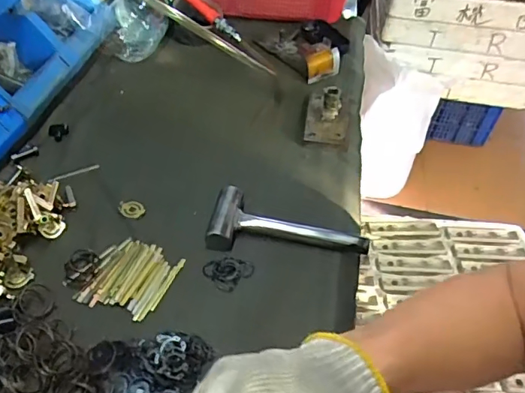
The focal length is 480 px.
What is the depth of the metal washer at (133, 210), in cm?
58.6
